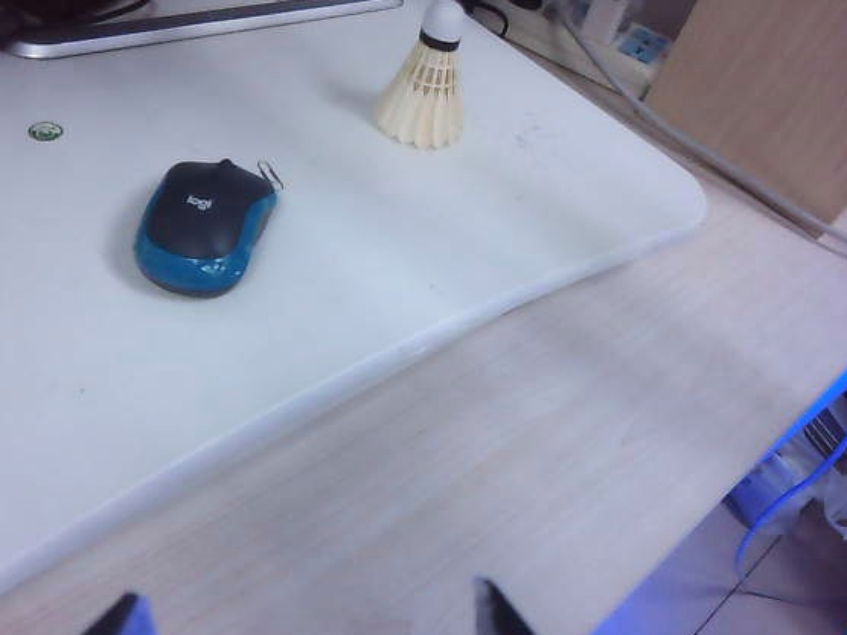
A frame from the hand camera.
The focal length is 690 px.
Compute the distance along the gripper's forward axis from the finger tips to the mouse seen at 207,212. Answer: Something like 9.9 in.
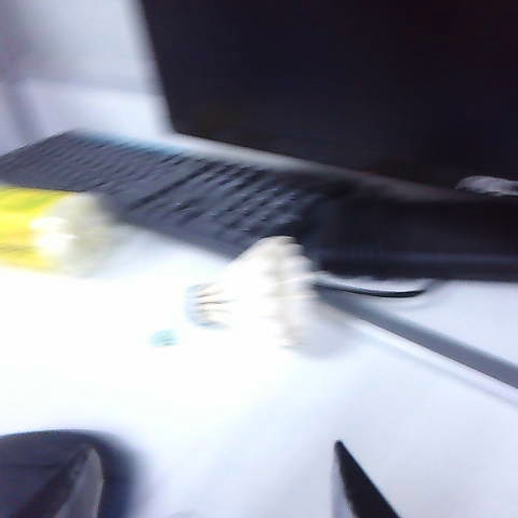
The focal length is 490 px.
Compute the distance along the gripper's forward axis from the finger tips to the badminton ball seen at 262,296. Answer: Something like 6.5 in.
